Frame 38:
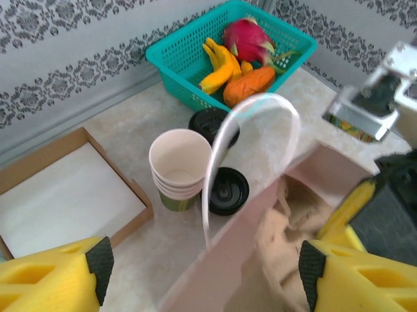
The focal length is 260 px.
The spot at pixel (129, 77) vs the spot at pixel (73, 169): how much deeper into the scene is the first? About 5.4 in.
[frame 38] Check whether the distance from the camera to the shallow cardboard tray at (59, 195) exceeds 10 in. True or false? True.
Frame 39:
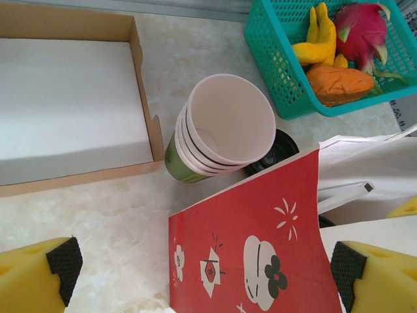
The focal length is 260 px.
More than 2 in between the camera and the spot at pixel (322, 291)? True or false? True.
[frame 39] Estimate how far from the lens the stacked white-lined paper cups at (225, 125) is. About 12.0 in.
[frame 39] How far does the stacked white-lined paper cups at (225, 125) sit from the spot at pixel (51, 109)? About 8.5 in.
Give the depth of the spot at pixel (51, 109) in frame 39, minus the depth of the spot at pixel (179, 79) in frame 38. -7.3 in.
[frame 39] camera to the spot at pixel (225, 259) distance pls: About 7.3 in.
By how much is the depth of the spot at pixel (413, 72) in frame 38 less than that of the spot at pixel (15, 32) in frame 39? 6.9 in.
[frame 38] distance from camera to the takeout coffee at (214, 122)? About 17.1 in.
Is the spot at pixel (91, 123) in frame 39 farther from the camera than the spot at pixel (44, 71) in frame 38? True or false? False.
